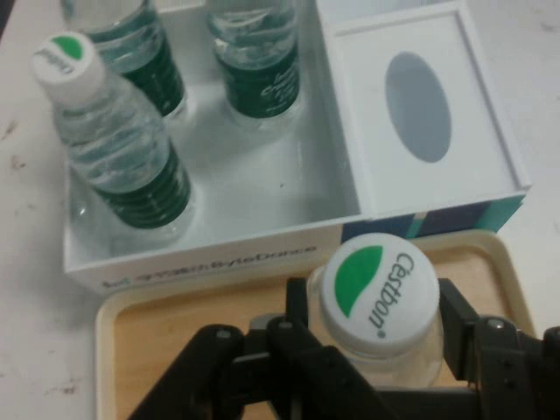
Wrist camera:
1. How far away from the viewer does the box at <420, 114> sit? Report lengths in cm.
36.0 cm
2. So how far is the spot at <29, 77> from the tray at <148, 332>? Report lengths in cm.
27.0 cm
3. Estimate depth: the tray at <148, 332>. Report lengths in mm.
389 mm
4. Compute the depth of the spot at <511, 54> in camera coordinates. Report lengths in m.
0.455 m
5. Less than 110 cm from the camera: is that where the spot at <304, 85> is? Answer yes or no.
yes
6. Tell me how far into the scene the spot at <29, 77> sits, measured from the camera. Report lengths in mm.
490 mm
